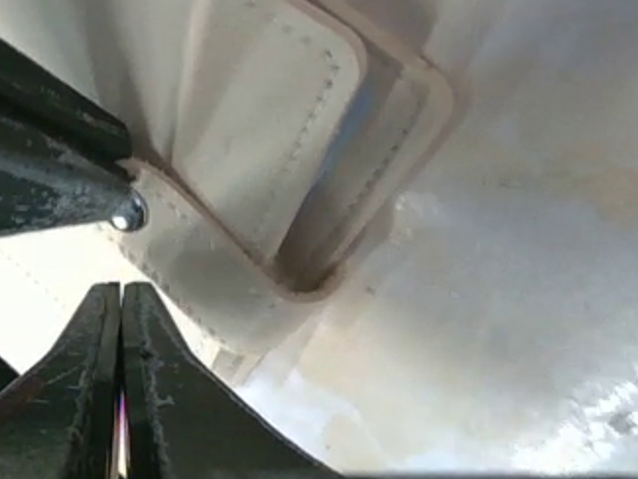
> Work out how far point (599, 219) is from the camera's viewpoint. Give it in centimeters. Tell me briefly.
11.8 cm from the camera.
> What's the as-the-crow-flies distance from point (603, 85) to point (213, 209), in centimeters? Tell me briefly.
About 5.9 cm.
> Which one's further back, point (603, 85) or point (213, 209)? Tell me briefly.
That would be point (213, 209).
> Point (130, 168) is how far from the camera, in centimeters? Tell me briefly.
Looks like 13.6 cm.
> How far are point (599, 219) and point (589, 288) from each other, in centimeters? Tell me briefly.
It's about 1.2 cm.
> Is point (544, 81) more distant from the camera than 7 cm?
Yes.
